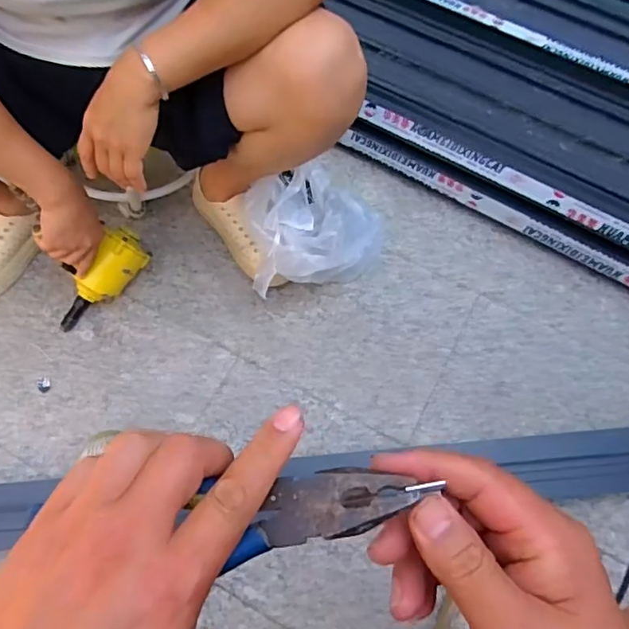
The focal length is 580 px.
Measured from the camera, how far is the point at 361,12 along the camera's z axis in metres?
1.264

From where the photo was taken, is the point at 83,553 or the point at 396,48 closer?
the point at 83,553

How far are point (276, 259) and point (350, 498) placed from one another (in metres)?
0.625

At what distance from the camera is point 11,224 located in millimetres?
930

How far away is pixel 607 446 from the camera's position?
882 millimetres

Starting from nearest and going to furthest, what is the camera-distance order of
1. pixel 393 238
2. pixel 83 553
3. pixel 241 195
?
pixel 83 553
pixel 241 195
pixel 393 238

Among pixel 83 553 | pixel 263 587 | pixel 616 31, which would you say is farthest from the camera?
pixel 616 31

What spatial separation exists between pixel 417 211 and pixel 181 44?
22.94 inches

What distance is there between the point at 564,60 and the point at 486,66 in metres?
0.151

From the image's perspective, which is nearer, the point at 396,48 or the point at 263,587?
the point at 263,587

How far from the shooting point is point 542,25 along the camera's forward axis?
4.005 ft

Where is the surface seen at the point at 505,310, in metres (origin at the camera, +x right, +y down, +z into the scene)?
(0.321, -0.006, 0.995)

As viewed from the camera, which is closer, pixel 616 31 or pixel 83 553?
pixel 83 553

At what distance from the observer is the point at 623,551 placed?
0.823m

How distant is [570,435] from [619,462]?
0.074 m

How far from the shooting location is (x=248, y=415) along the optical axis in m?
0.882

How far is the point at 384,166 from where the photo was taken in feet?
3.690

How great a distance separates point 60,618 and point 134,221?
0.887 m

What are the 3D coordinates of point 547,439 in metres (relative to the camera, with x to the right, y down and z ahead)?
(0.353, 0.189, 0.893)

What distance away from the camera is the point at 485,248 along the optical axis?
3.423 ft

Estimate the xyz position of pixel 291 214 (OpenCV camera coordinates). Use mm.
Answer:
(-37, -164, 961)

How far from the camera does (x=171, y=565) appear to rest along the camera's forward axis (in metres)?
0.239

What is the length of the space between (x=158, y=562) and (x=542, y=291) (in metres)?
0.909
